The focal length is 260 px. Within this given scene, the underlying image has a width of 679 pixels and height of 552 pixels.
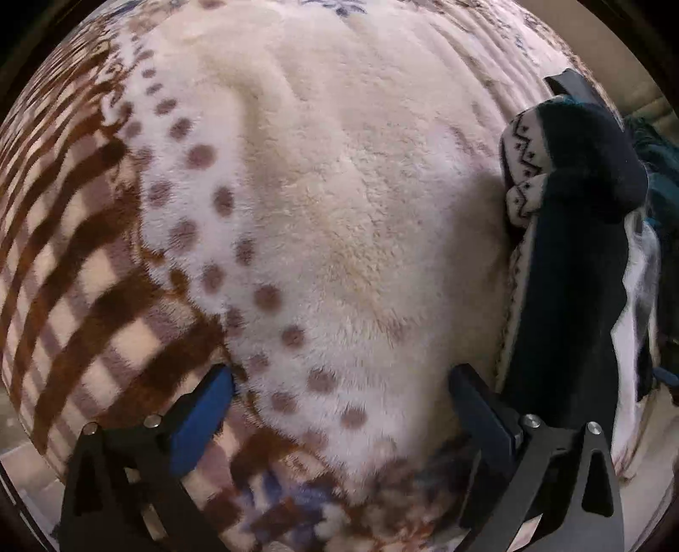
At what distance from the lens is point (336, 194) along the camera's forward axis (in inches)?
3.97

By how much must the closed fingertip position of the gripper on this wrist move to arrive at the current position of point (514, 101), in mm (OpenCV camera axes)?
(140, -186, 1)

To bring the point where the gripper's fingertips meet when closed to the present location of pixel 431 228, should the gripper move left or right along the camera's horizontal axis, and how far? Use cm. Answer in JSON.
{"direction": "right", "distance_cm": 4.0}

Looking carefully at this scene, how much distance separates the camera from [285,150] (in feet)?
0.319

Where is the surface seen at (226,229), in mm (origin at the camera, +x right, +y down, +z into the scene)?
(-47, -24, 95)

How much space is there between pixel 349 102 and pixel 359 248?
0.077m

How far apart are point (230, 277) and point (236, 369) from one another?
0.039m

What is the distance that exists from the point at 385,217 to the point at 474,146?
0.267 feet

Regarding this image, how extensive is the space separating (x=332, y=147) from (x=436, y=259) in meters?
0.068

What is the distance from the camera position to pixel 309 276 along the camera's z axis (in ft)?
0.325

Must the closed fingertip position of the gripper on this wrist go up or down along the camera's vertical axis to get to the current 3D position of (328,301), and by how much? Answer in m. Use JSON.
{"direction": "up", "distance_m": 0.030}

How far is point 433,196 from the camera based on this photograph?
10.8 cm

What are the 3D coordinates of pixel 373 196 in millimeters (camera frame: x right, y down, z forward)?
(13, -39, 103)

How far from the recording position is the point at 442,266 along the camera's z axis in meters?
0.109

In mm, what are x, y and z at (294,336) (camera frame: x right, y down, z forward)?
(-19, 19, 100)

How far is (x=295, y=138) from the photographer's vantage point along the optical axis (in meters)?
0.098

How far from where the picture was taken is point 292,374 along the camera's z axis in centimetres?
10.0

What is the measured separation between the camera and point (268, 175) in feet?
0.318

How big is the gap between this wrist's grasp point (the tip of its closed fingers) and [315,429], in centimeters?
4.1

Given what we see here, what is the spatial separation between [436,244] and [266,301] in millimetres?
77

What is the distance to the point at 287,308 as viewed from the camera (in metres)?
0.099
